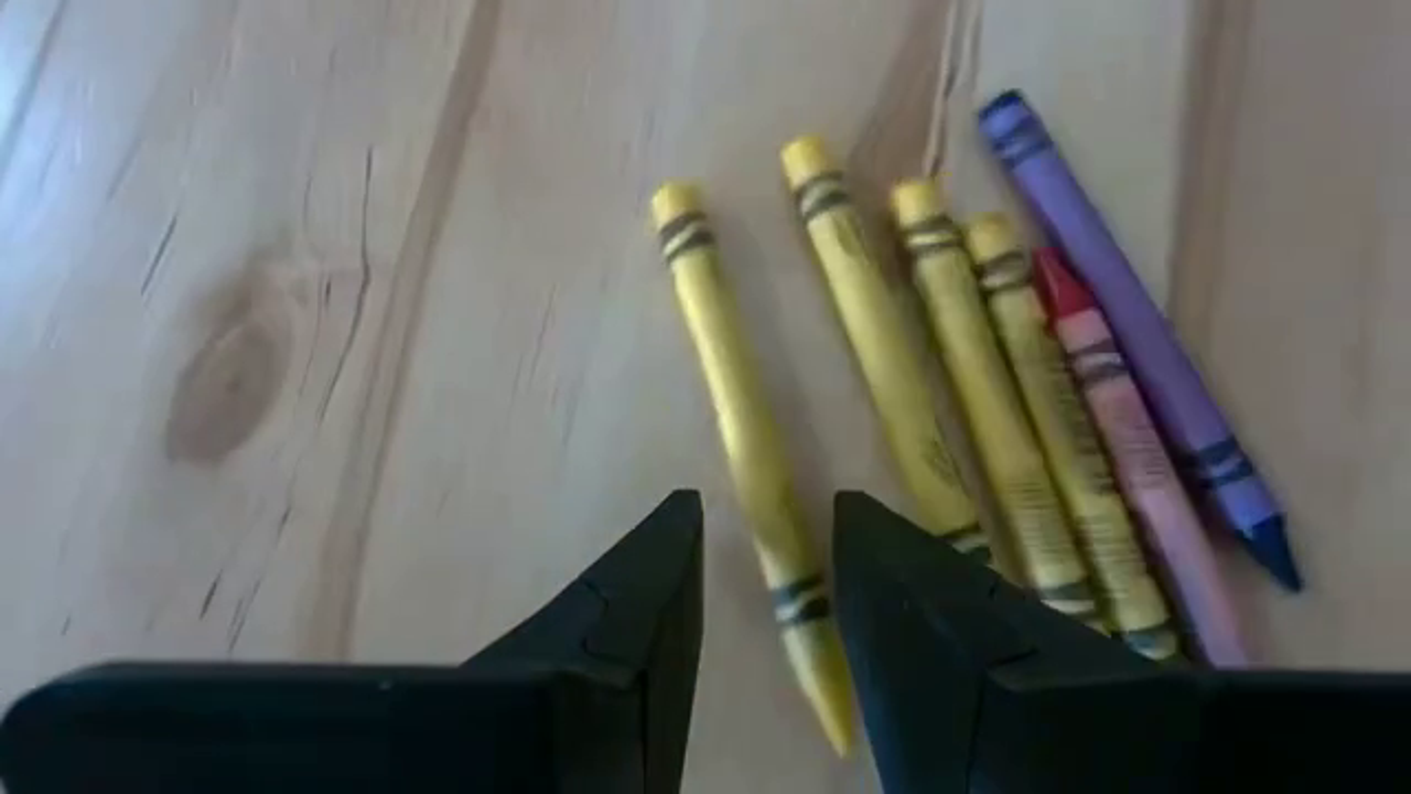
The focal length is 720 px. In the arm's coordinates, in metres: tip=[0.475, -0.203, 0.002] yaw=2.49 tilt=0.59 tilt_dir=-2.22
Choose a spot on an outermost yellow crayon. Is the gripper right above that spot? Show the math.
Outermost yellow crayon: pixel (748, 451)
Going straight down, the gripper lands at: (775, 527)
Error right in the picture ~ -0.005 m
Error up in the picture ~ 0.011 m
Picture right, in the arm's axes = (cos(yaw), sin(yaw)) = (cos(2.49), sin(2.49)) = (-0.795, 0.606)
Picture up, in the arm's axes = (-sin(yaw), cos(yaw)) = (-0.606, -0.795)
Move = error right * picture right + error up * picture up = -0.005 * (-0.795, 0.606) + 0.011 * (-0.606, -0.795) = (-0.003, -0.012) m
New position = tip + move = (0.475, -0.203) + (-0.003, -0.012) = (0.472, -0.215) m
Distance to move = sqrt((-0.003)**2 + (-0.012)**2) = 0.012 m
Lined up (within 0.02 m)? 0.012 < 0.02, so yes
